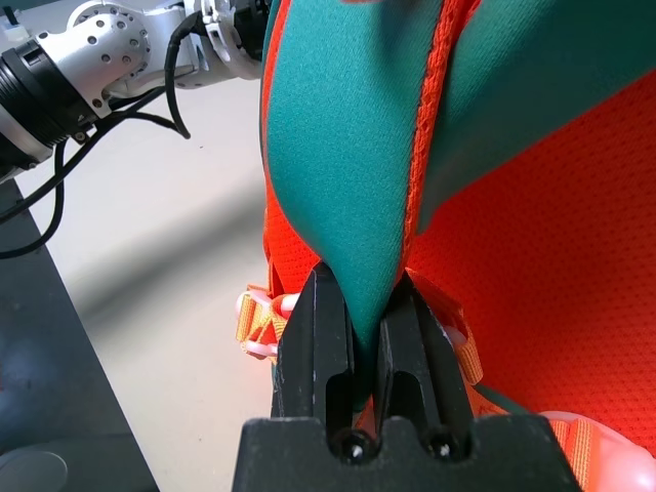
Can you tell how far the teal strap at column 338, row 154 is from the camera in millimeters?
Approx. 89 mm
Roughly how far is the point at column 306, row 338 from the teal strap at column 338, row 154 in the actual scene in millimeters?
Approx. 41 mm
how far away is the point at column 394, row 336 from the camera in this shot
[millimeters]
Approx. 86 mm
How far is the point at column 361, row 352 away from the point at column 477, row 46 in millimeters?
Approx. 68 mm
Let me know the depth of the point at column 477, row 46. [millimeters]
Approx. 75 mm
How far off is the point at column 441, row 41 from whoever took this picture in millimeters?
Approx. 75 mm
